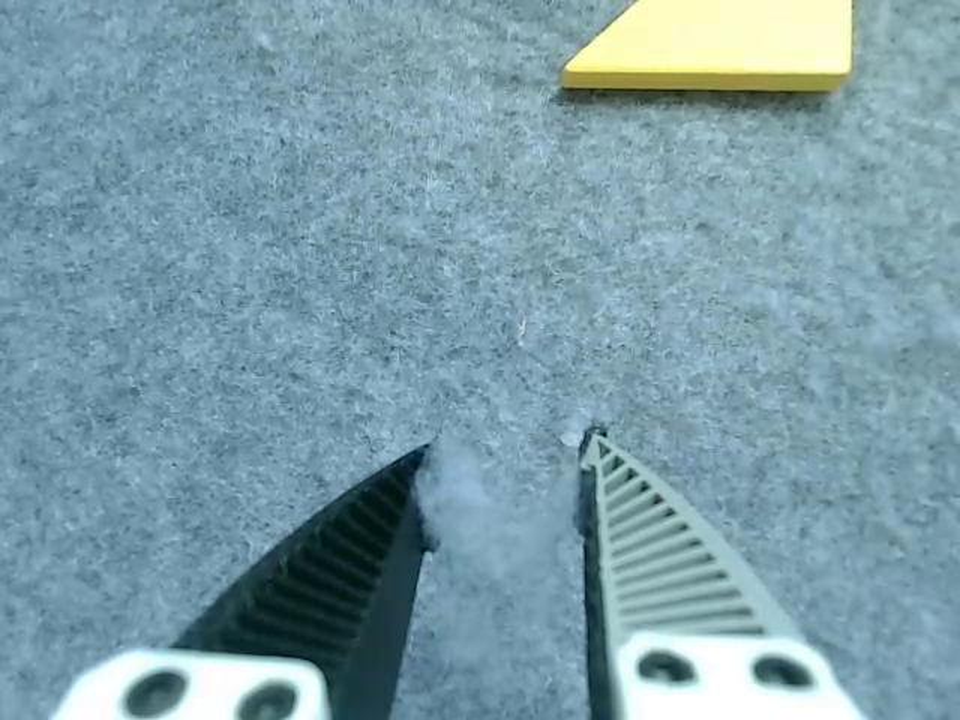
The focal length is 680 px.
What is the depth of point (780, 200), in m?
0.167
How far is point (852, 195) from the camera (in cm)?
16.5
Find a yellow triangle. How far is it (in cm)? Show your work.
Pixel: (720, 45)
Opposite edges: (585, 46), (852, 46)
Apparent size = 852 - 585 = 267 px
Physical size ≈ 6.2 cm
Distance = focal length × physical size / apparent size = 680 × 6.2 / 267 = 15.8 cm
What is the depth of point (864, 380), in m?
0.160
